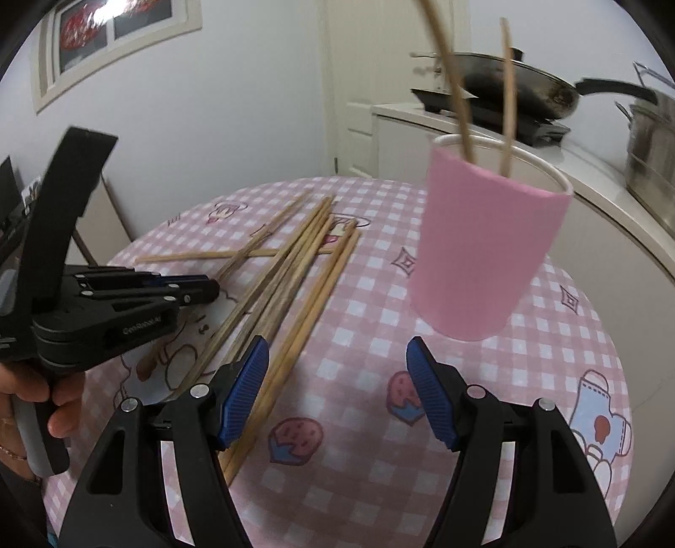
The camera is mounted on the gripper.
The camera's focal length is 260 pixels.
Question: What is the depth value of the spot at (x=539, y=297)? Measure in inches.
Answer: 6.6 in.

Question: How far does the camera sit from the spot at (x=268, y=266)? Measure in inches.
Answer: 8.3 in.

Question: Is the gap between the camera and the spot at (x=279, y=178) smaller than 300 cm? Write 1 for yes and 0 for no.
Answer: 1

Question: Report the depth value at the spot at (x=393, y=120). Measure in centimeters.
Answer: 44.5 cm.

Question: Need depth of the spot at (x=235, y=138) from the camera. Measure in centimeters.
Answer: 125.8 cm.

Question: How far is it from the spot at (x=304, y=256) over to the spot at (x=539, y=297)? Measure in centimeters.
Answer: 20.2 cm.

